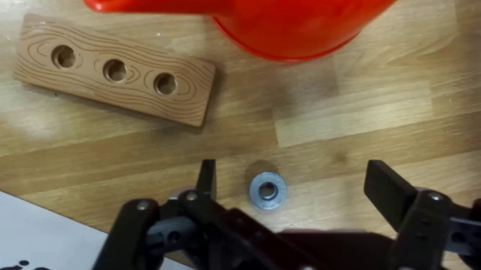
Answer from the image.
How wide does the bolt seen at column 268, row 205 measure (cm)? Round it. Number only.
2
How far off is the bolt seen at column 268, row 205 from whoever took this picture (cm)? Round it. Number only.
17
